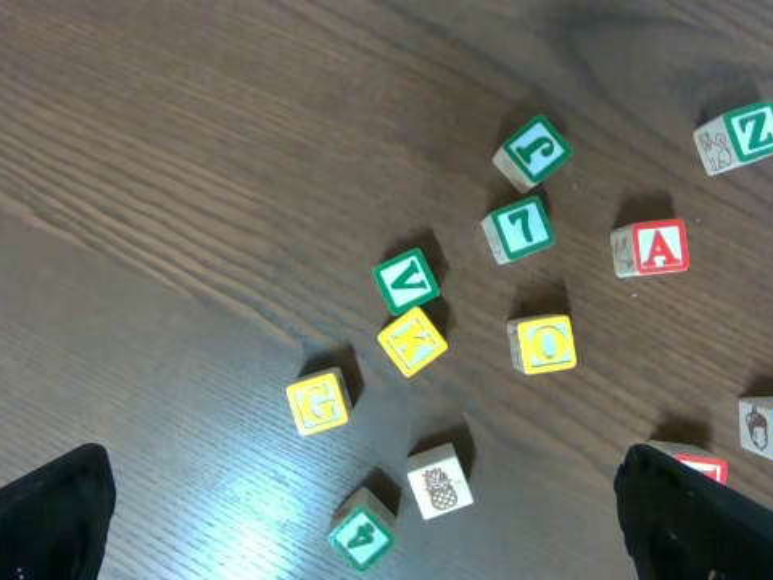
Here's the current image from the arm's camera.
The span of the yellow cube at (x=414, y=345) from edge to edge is 1.2in.
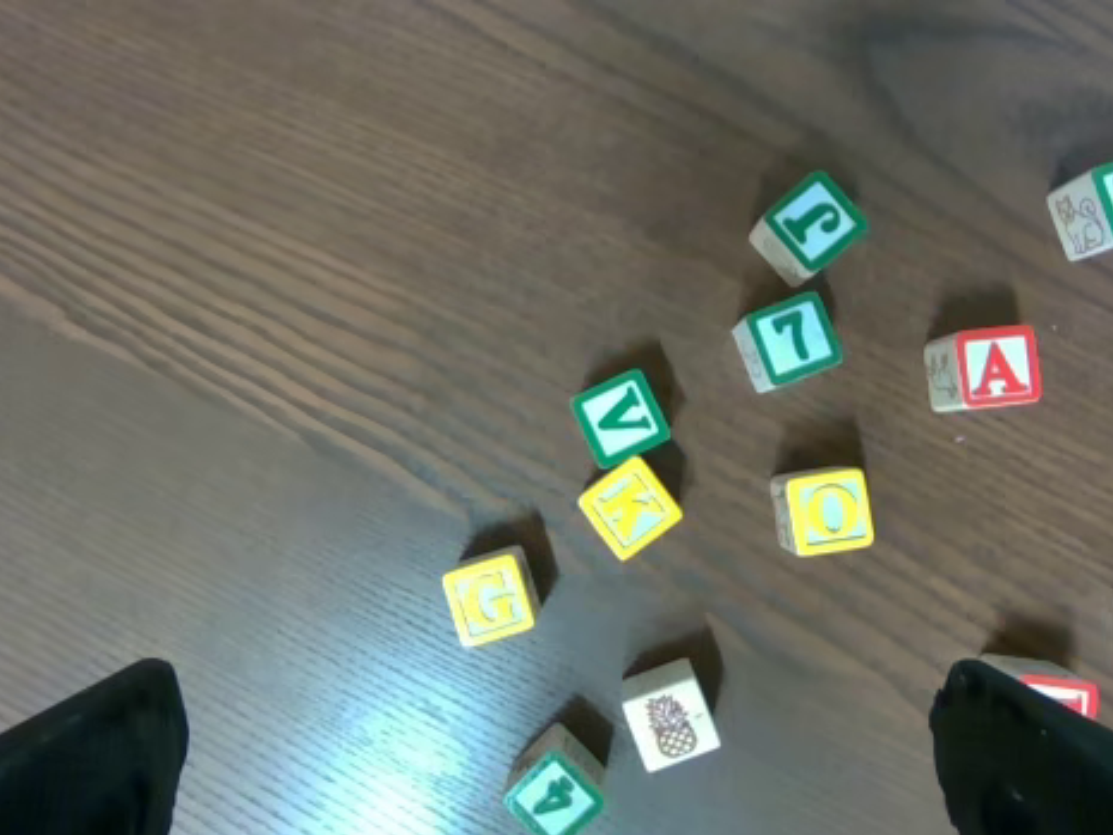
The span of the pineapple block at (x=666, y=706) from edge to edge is 1.2in.
